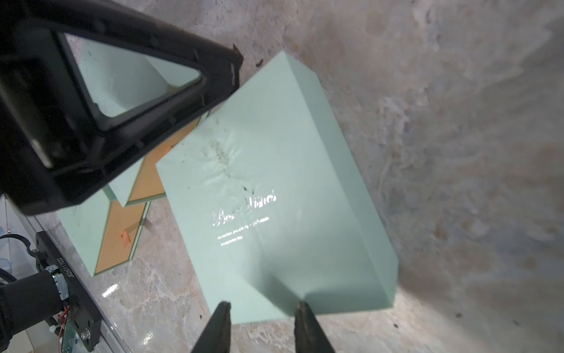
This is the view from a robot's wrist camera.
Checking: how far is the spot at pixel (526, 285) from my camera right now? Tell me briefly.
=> The camera sees the spot at pixel (526, 285) at a depth of 9.0cm.
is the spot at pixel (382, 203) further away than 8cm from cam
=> yep
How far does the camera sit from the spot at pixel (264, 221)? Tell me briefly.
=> Seen from the camera, the spot at pixel (264, 221) lies at a depth of 9.8cm.
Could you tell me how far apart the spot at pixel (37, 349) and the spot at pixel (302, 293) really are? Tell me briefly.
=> distance from the spot at pixel (37, 349) to the spot at pixel (302, 293) is roughly 73.2cm
